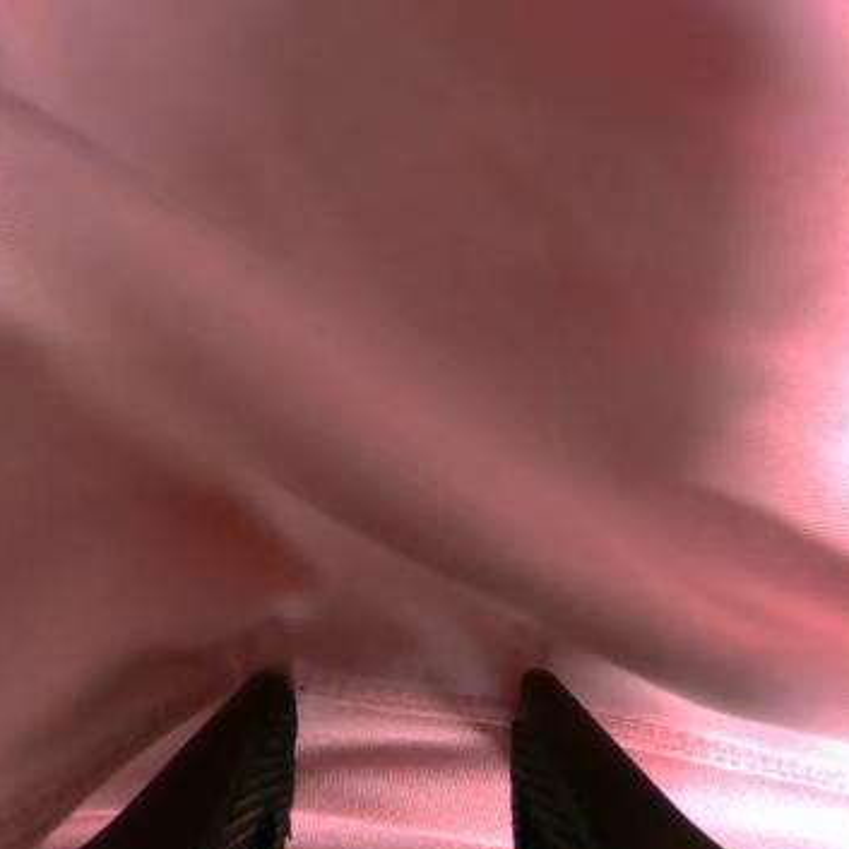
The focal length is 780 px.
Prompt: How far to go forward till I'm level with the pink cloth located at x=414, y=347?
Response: 0.01m

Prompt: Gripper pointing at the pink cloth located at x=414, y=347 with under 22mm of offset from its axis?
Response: No

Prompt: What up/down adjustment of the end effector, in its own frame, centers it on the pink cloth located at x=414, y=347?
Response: 0.04m up

